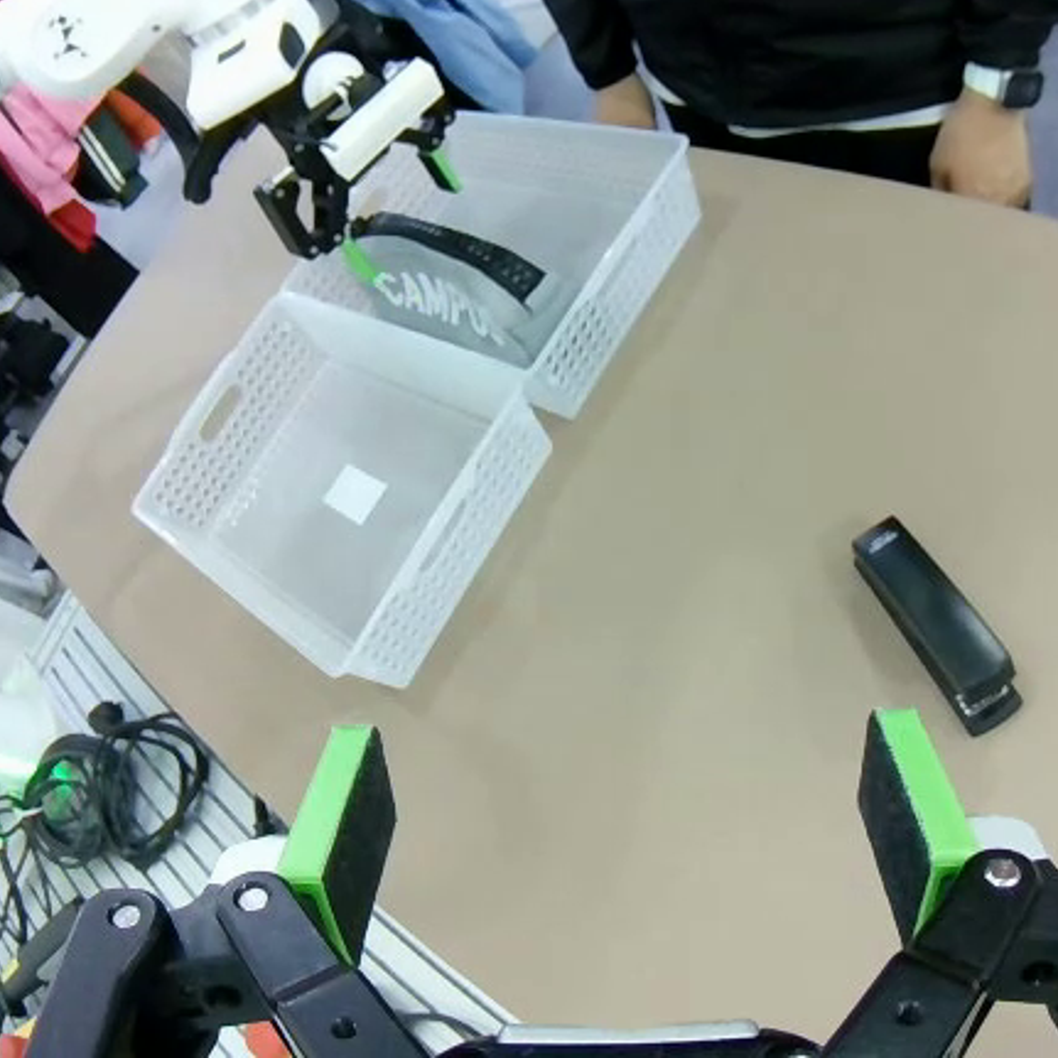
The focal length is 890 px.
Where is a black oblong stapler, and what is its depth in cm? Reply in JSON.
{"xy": [968, 664], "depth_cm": 38.4}
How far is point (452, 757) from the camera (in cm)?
52.7
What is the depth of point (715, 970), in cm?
41.4
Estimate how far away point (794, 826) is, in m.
0.436
